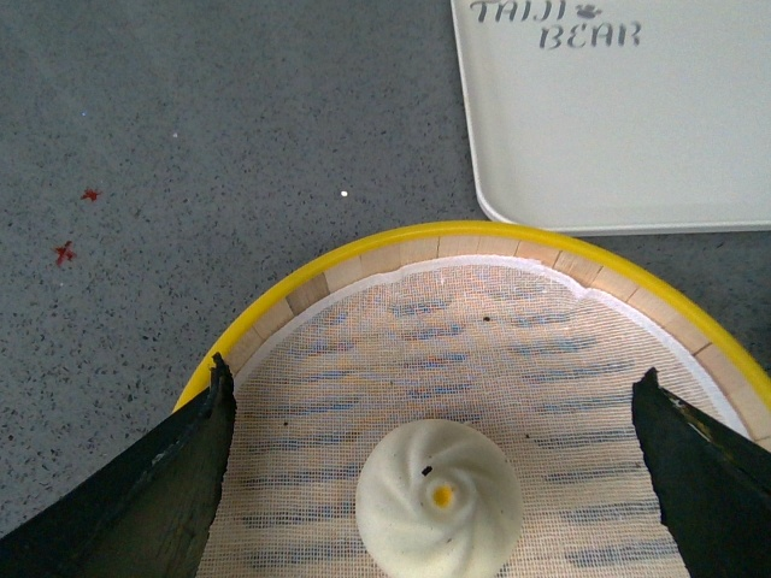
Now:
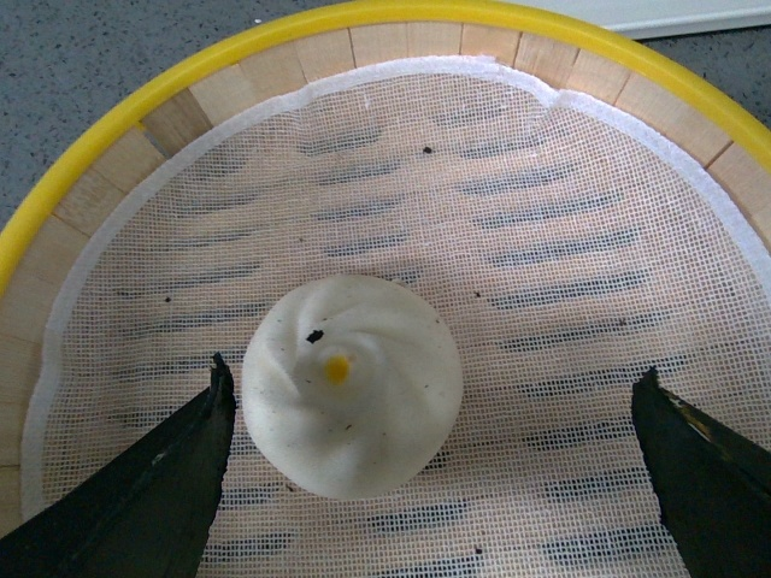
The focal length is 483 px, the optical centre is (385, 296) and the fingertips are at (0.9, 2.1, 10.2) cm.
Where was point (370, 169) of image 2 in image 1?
[443, 330]
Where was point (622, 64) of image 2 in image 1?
[633, 280]
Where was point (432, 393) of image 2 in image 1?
[506, 517]
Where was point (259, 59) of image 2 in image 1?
[374, 253]
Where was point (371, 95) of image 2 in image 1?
[446, 275]
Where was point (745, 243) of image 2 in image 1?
[725, 414]
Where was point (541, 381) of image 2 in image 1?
[578, 509]
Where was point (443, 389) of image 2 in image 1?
[512, 514]
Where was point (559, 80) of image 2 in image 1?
[586, 280]
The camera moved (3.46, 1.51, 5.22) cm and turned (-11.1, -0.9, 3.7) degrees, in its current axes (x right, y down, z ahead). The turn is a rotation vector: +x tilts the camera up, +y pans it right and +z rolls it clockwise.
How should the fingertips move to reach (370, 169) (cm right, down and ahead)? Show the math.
Match in image 1: (443, 330)
Lens distortion: small
With the camera's turn undone = (443, 330) rotated by (11.1, 0.9, -3.7) degrees = (450, 232)
Parallax in x = 450 - 370 = 80 px
Pixels from centre = 450 - 385 = 65 px
Depth = (focal length * move right - pixels from centre * move ahead) / parallax = (483 * 3.46 - 65 * 5.22) / 80 = (1671.18 - 339.3) / 80 = 1331.88 / 80 = 16.6 cm
Right of the camera = (x - centre x) * depth / focal length = (370 - 385) * 16.6 / 483 = -0.5 cm
Down from the camera = (y - centre y) * depth / focal length = (169 - 296) * 16.6 / 483 = -4.4 cm
Offset = (right, down, depth) - fingertips = (-0.5, -4.4, 16.6) - (0.9, 2.1, 10.2) = (-1.4, -6.5, 6.4) cm
Between the fingers? no
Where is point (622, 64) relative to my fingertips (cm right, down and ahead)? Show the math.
Match in image 1: (633, 280)
Lens distortion: small
With the camera's turn undone = (633, 280) rotated by (11.1, 0.9, -3.7) degrees = (645, 167)
Parallax in y = 167 - 64 = 103 px
Pixels from centre = 167 - 296 = -129 px
Depth = (focal length * move down - pixels from centre * move ahead) / parallax = (483 * 1.51 - (-129) * 5.22) / 103 = (729.33 - (-673.38)) / 103 = 1402.71 / 103 = 13.6 cm
Right of the camera = (x - centre x) * depth / focal length = (622 - 385) * 13.6 / 483 = 6.7 cm
Down from the camera = (y - centre y) * depth / focal length = (64 - 296) * 13.6 / 483 = -6.5 cm
Offset = (right, down, depth) - fingertips = (6.7, -6.5, 13.6) - (0.9, 2.1, 10.2) = (5.8, -8.6, 3.4) cm
Between the fingers? no
